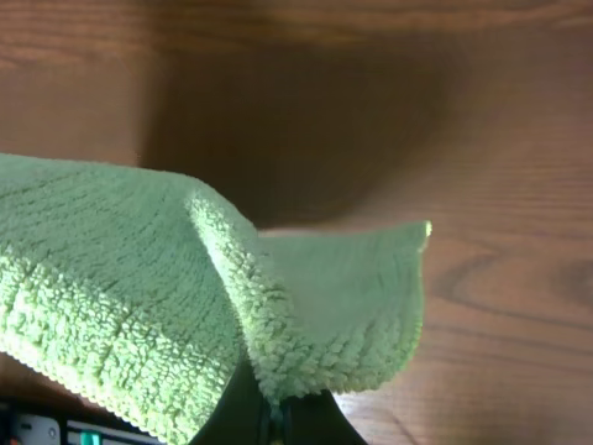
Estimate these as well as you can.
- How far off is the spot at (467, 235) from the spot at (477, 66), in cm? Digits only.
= 13.9
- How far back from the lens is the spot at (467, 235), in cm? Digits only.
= 34.8
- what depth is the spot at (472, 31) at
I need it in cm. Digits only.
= 33.1
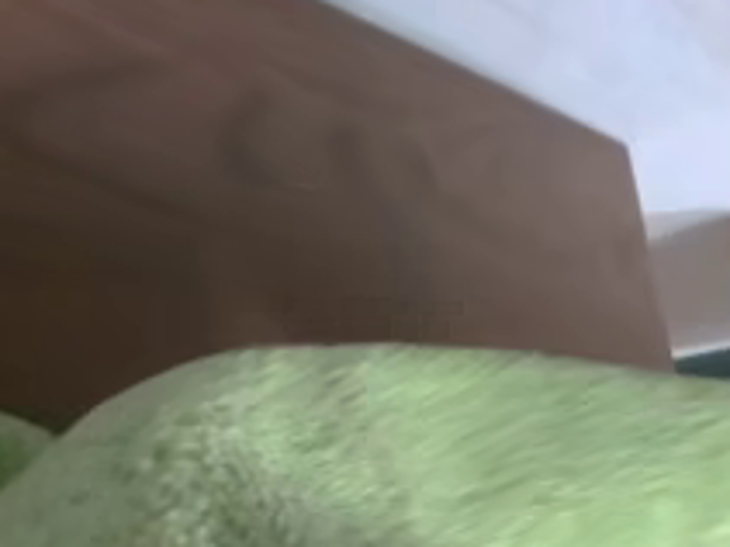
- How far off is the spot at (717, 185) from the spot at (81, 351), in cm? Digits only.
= 86.4
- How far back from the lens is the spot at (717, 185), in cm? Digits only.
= 112.2
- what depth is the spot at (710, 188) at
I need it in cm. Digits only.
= 113.0
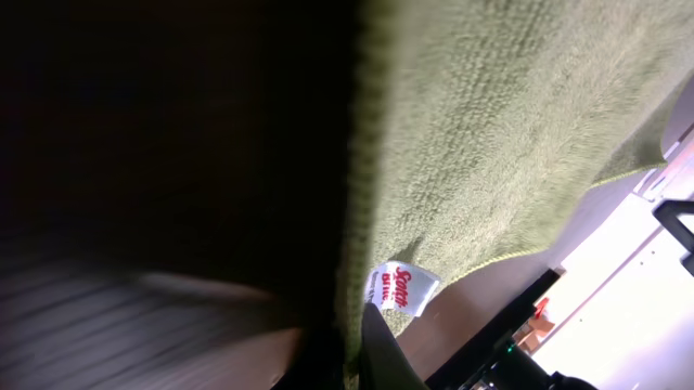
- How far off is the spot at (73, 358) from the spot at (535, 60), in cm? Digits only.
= 11.4
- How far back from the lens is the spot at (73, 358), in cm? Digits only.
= 5.3
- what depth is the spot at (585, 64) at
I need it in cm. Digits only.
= 11.3
